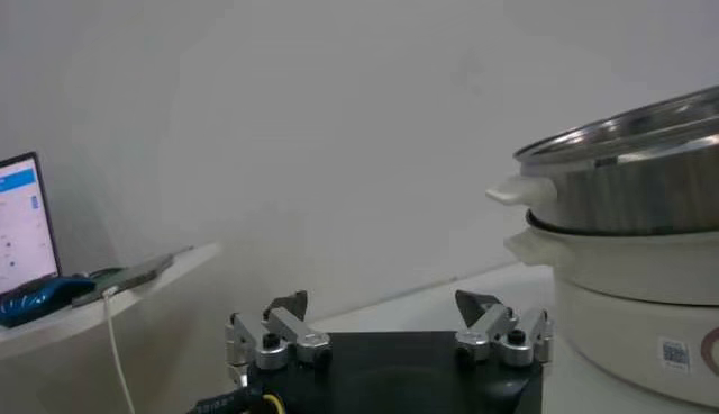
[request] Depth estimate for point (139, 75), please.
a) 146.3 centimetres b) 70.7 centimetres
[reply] b)
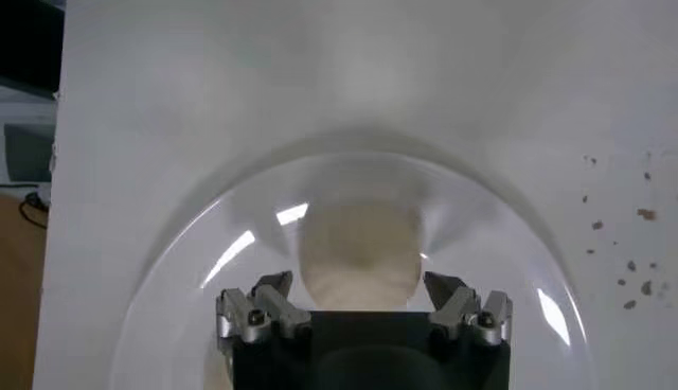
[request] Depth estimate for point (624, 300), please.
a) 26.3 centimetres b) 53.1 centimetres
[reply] a)
